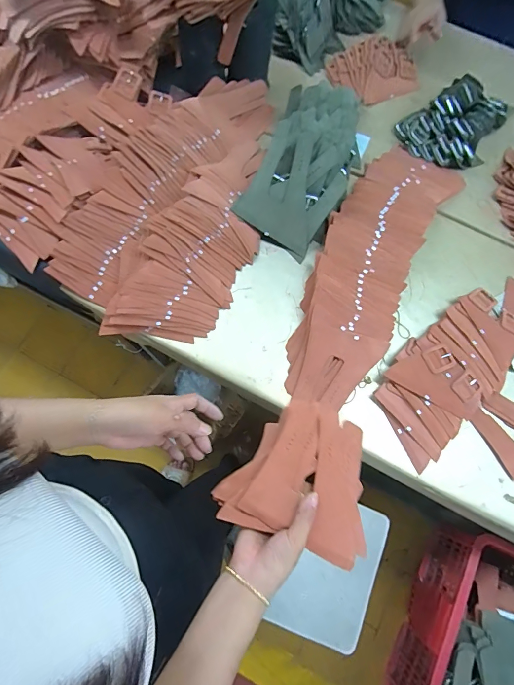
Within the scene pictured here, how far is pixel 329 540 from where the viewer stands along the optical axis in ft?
1.474

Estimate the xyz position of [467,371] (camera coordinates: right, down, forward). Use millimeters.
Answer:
(377, 53, 663)

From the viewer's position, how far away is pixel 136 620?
25.4cm

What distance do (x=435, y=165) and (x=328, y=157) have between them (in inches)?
10.56

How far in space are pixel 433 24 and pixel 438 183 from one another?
0.341 metres

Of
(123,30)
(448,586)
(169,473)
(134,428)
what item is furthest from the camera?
(169,473)

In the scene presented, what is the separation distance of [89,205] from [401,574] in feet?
4.612

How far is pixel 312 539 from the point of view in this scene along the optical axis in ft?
1.469

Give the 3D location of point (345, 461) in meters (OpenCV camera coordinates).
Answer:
(0.112, 0.151, 0.472)

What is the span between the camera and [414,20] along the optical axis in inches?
31.53

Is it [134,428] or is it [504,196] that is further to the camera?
[504,196]

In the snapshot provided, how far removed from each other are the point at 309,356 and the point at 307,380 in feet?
0.139

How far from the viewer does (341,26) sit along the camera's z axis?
0.898 m

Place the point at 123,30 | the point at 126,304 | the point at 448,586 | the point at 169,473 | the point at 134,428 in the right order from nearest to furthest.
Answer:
1. the point at 134,428
2. the point at 126,304
3. the point at 123,30
4. the point at 448,586
5. the point at 169,473

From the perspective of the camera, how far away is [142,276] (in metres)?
0.661

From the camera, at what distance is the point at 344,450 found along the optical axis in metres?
0.477

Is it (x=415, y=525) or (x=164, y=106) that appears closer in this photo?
(x=164, y=106)

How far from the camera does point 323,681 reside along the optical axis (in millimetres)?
1121

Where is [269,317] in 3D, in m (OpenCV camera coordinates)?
(0.024, -0.048, 0.717)

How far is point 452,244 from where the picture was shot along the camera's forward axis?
761mm

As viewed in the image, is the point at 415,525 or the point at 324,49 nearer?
the point at 324,49

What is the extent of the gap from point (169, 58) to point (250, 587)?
105.8cm

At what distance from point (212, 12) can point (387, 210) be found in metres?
0.458
